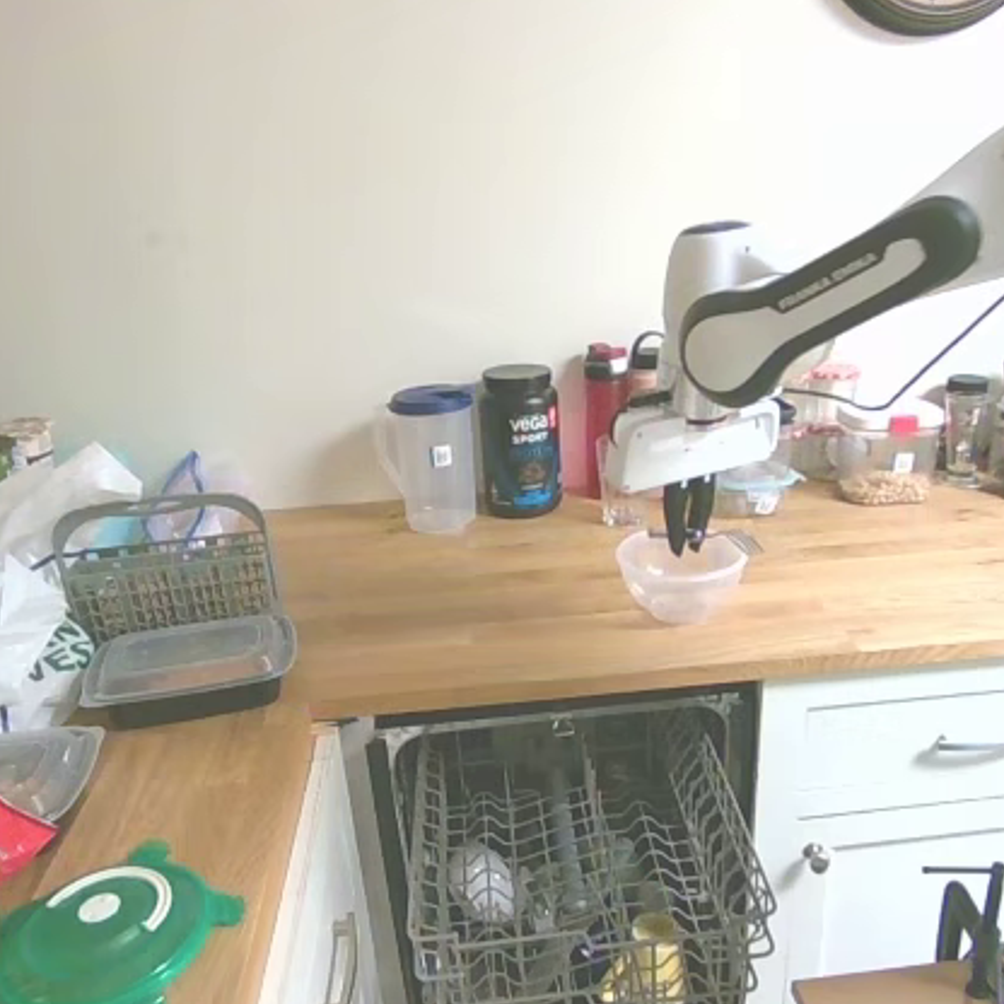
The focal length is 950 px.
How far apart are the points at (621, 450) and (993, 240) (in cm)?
37.6
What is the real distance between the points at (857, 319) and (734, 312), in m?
0.097
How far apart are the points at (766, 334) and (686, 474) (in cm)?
24.3
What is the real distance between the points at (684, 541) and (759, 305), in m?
0.334
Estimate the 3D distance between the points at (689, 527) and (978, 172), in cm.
45.6
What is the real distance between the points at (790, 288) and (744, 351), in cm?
6.0
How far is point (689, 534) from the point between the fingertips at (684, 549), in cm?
1.9
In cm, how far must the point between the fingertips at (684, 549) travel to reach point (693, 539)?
2.0
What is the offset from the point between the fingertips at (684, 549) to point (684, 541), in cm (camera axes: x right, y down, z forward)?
-0.4, -0.8, -2.0
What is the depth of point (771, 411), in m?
0.997
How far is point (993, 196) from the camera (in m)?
0.666
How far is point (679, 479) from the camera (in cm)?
98.7
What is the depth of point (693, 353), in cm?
80.6
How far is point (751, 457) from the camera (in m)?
1.021
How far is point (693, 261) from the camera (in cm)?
87.2
